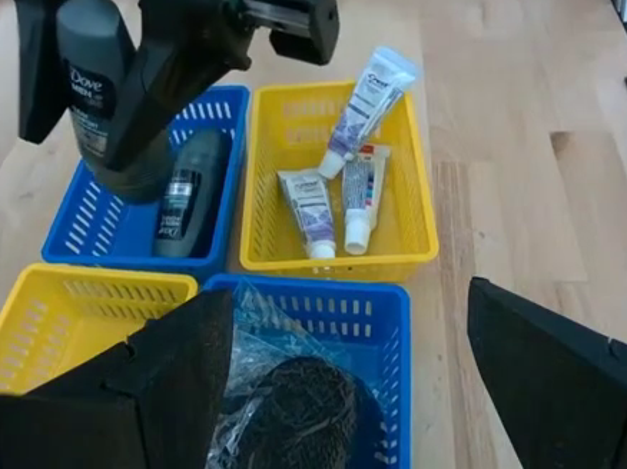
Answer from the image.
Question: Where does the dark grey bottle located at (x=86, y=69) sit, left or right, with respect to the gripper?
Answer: left

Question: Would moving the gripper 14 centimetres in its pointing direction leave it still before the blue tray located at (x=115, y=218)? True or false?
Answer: true

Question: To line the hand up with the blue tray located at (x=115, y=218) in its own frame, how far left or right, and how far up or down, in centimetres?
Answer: left: 15.4 centimetres and down: 6.5 centimetres

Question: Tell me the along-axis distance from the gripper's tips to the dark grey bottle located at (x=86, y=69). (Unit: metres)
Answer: 0.097 metres

